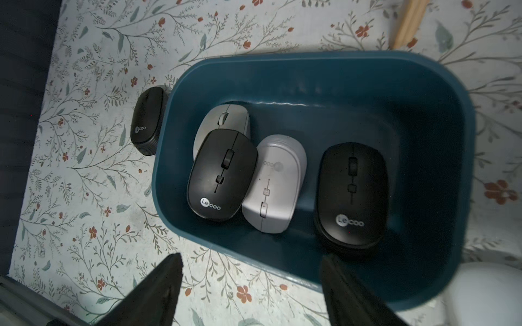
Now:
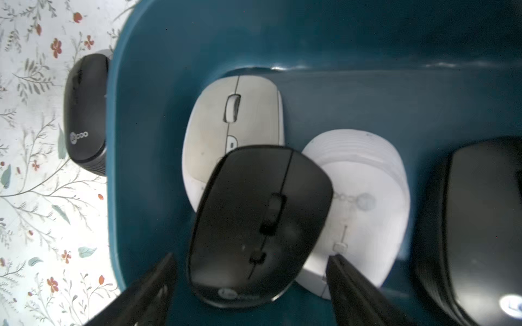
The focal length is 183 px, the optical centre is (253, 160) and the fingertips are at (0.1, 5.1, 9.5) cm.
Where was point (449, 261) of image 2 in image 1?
[318, 200]
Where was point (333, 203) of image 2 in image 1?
[263, 166]
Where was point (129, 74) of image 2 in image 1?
[178, 98]
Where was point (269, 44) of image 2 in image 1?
[245, 90]
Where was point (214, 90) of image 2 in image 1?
[216, 110]
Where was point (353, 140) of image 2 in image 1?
[278, 138]
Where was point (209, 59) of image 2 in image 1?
[215, 95]
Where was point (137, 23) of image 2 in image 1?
[187, 76]
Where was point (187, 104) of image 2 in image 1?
[201, 116]
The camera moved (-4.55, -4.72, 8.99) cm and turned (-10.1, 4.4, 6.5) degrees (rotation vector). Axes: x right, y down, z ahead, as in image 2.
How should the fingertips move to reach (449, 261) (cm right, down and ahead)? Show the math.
Same point in image 1: (318, 200)
Lens distortion: small
With the camera's turn undone = (318, 200) rotated by (10.1, -4.4, -6.5) degrees = (304, 160)
Shift in x = 304 - 449 = -145 px
Pixels from centre = 304 - 253 = 51 px
Depth = (focal length · move right - pixels from centre · move ahead) / shift = (183 · (-4.55) - 51 · 8.99) / (-145) = (-832.65 - 458.49) / (-145) = -1291.14 / (-145) = 8.9 cm
Right of the camera ≈ 9.6 cm
Down from the camera ≈ 4.6 cm
From the fingertips = (right, down, depth) - fingertips = (9.6, 4.6, 8.9) - (0.1, 5.1, 9.5) = (9.5, -0.5, -0.6) cm
Would the fingertips close on that exact spot? no
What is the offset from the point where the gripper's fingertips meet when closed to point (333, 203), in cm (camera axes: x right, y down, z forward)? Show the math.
Same point in image 1: (263, 166)
Lens distortion: small
With the camera's turn undone = (263, 166) rotated by (10.1, -4.4, -6.5) degrees = (248, 133)
Shift in x = 248 - 333 = -85 px
Pixels from centre = 248 - 253 = -5 px
Depth = (focal length · move right - pixels from centre · move ahead) / shift = (183 · (-4.55) - (-5) · 8.99) / (-85) = (-832.65 - (-44.95)) / (-85) = -787.7 / (-85) = 9.3 cm
Right of the camera = (x - centre x) · depth / focal length = (333 - 253) · 9.3 / 183 = 4.1 cm
Down from the camera = (y - centre y) · depth / focal length = (203 - 160) · 9.3 / 183 = 2.2 cm
From the fingertips = (right, down, depth) - fingertips = (4.1, 2.2, 9.3) - (0.1, 5.1, 9.5) = (4.0, -2.9, -0.2) cm
Would the fingertips close on that exact spot? no
